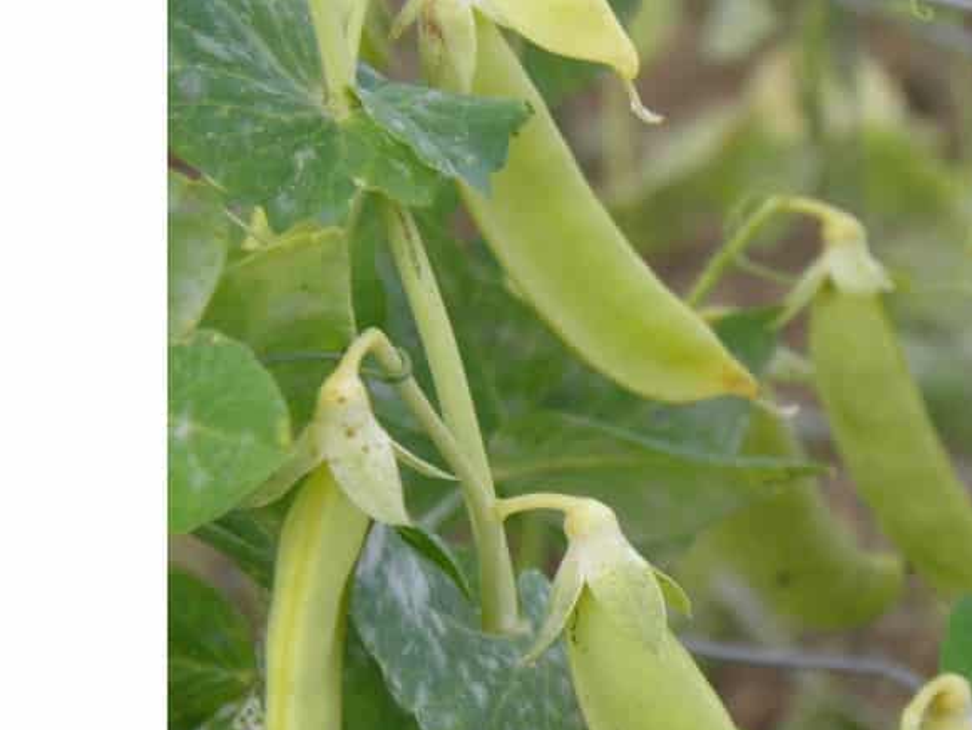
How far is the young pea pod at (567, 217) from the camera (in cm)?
59.8
